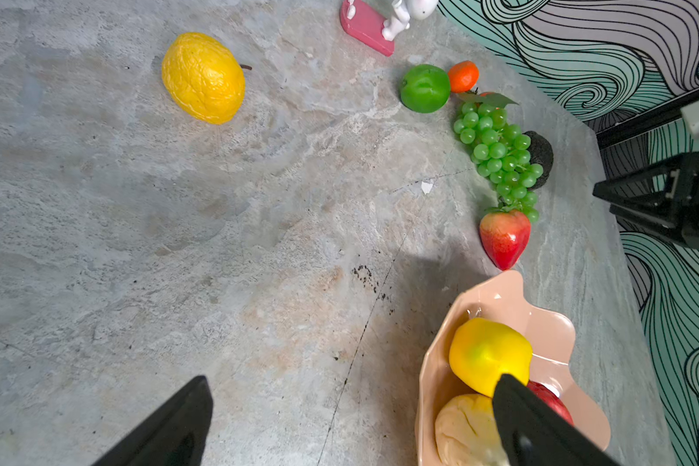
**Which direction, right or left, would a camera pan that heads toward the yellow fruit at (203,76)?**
left

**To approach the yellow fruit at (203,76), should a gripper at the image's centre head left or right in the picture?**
left

